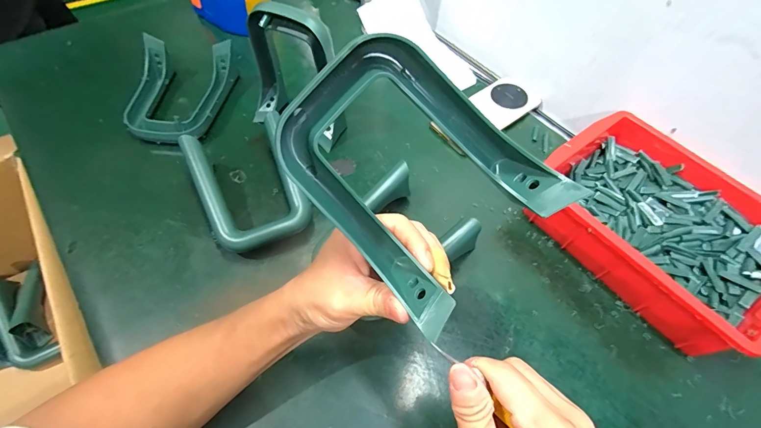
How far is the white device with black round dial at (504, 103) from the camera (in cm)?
53.6
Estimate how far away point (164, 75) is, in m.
0.482
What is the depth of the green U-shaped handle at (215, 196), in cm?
41.7
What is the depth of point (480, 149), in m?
0.187
